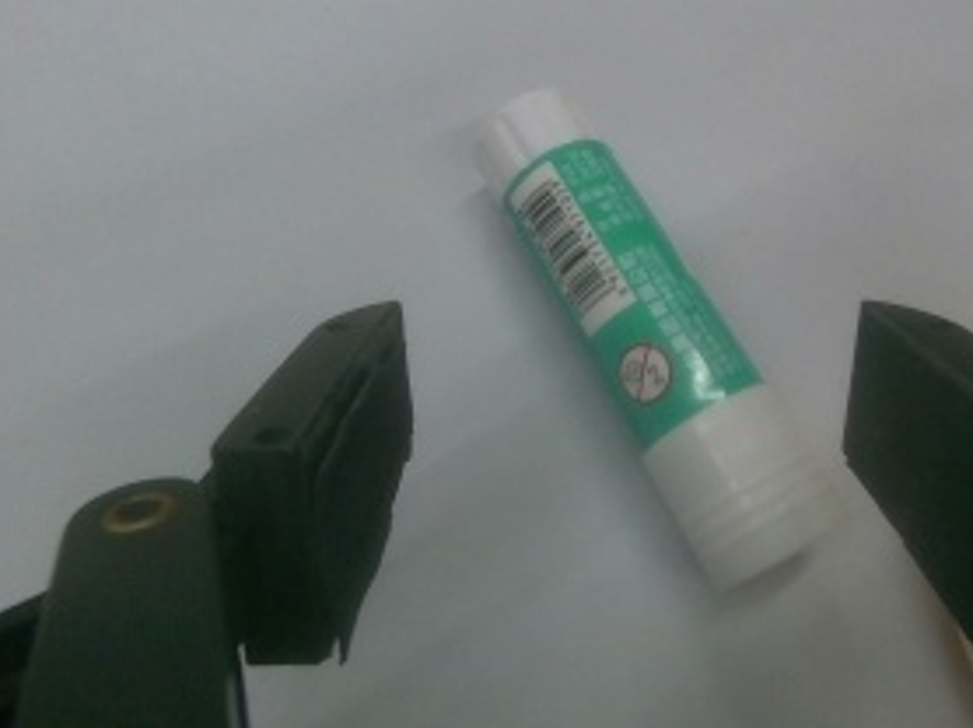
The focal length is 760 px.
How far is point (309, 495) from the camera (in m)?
0.067
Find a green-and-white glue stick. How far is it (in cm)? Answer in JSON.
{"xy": [733, 470], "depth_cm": 11.9}
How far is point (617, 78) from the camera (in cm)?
18.6
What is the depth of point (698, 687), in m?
0.125
